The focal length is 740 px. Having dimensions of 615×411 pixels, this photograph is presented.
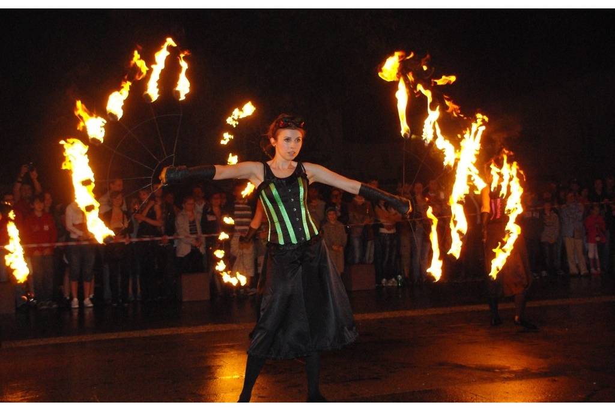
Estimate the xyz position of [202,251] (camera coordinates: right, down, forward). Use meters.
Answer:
(-1.79, 0.79, 12.52)

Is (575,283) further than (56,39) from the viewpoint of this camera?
No

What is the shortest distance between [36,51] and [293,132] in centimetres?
1273

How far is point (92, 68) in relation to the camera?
15.3 meters

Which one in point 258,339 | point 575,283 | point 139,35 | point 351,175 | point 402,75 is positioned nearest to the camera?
point 258,339

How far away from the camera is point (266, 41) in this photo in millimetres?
14695

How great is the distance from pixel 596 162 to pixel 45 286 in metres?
17.7

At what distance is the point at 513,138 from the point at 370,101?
25.9 feet

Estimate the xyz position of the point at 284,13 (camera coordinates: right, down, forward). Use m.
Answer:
(-0.45, -3.81, 14.61)

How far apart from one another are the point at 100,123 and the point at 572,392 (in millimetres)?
5346

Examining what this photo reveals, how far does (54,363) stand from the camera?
271 inches

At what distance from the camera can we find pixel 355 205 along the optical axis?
13.2 metres

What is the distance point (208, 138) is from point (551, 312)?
1120cm

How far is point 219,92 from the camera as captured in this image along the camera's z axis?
602 inches

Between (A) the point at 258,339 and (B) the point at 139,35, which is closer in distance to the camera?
(A) the point at 258,339

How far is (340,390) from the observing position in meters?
5.43

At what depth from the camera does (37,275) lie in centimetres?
1151

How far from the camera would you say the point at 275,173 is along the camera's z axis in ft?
16.7

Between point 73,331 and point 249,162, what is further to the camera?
point 73,331

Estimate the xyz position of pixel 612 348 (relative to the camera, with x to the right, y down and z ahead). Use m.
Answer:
(2.80, 1.31, 6.76)

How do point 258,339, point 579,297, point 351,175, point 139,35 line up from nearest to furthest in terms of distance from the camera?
point 258,339 → point 579,297 → point 139,35 → point 351,175

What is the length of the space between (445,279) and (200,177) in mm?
9634

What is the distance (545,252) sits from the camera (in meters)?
14.5
